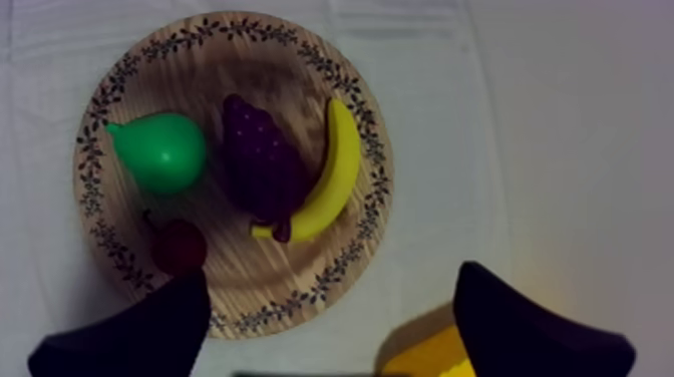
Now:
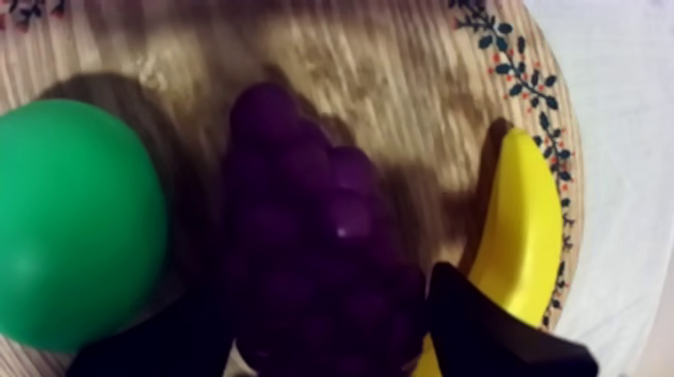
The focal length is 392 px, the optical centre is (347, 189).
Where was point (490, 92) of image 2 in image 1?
[324, 87]
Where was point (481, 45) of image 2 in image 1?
[318, 69]
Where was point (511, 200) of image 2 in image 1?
[333, 124]
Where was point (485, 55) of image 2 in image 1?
[320, 73]
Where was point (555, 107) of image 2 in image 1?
[359, 92]
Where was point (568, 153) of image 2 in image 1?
[370, 112]
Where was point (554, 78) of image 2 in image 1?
[357, 79]
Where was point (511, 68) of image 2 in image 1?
[332, 77]
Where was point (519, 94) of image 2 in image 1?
[338, 87]
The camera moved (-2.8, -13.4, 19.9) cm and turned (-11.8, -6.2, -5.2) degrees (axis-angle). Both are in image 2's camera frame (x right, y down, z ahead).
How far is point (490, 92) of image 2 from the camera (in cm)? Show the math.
Same point in image 1: (324, 87)
Lens distortion: too large to triangulate
Depth by eye ≈ 14.3 cm
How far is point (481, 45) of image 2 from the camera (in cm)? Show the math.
Same point in image 1: (318, 69)
Lens distortion: too large to triangulate
Depth by eye ≈ 13.6 cm
